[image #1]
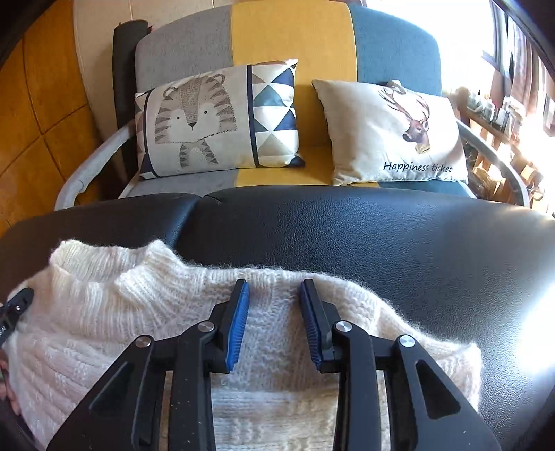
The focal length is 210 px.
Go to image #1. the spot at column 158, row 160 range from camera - 54.0 cm
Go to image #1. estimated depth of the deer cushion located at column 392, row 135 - 48.4 cm
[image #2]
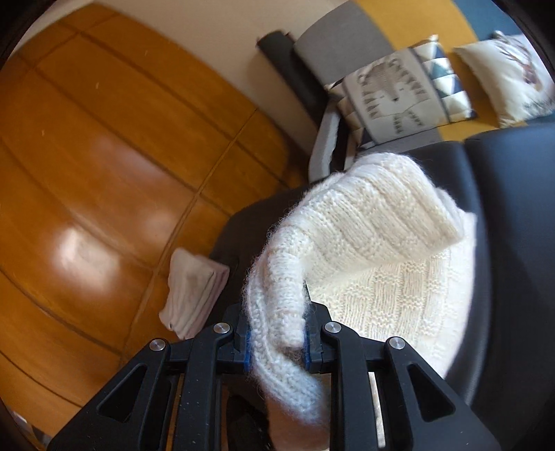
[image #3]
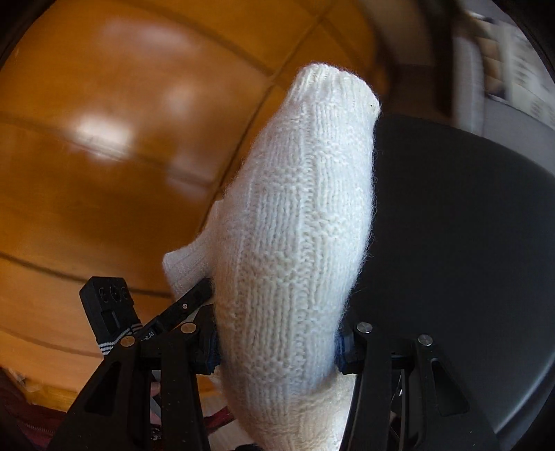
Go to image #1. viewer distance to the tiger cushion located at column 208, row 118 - 49.8 cm
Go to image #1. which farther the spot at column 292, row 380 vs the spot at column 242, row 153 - the spot at column 242, row 153
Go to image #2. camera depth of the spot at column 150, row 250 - 74.9 cm
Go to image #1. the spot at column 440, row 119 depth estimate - 48.7 cm
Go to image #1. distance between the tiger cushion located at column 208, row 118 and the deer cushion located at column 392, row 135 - 50.7 cm
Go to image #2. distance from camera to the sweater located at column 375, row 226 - 11.5 cm
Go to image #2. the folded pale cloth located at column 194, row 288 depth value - 57.3 cm
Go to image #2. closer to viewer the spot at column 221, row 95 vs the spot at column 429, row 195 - the spot at column 429, row 195
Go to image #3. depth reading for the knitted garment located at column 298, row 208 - 8.9 cm
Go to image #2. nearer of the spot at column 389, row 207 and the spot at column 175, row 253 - the spot at column 389, row 207
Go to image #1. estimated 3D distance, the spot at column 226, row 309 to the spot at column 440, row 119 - 82.0 cm
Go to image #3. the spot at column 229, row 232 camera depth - 9.9 cm
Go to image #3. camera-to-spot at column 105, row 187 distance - 44.6 cm
